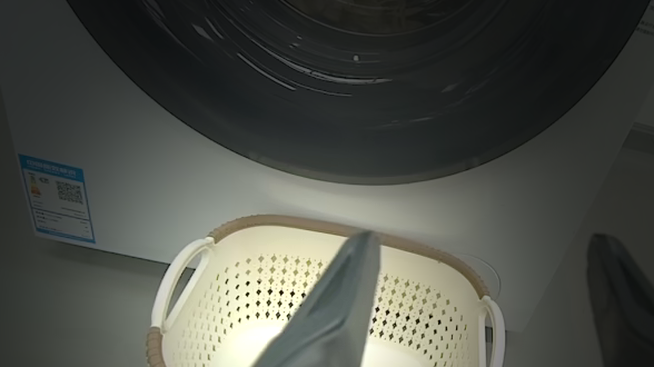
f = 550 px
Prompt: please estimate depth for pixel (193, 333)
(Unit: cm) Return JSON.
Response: {"value_cm": 55.0}

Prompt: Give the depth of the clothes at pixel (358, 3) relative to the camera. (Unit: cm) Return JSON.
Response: {"value_cm": 52.2}

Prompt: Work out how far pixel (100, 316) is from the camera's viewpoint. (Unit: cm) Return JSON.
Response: {"value_cm": 65.9}

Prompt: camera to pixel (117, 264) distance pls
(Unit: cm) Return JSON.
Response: {"value_cm": 72.2}

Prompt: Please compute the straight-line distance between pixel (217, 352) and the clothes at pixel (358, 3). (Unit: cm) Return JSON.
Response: {"value_cm": 38.6}

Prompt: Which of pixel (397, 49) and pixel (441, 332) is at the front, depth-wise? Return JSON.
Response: {"value": "pixel (397, 49)"}

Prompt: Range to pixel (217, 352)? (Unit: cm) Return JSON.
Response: {"value_cm": 61.5}

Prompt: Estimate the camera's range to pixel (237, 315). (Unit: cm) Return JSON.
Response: {"value_cm": 63.4}

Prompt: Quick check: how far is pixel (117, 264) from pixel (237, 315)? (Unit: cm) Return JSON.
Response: {"value_cm": 17.6}

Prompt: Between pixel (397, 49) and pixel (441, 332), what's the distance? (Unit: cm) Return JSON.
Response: {"value_cm": 31.3}

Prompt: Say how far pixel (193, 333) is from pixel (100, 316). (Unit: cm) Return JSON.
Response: {"value_cm": 15.9}

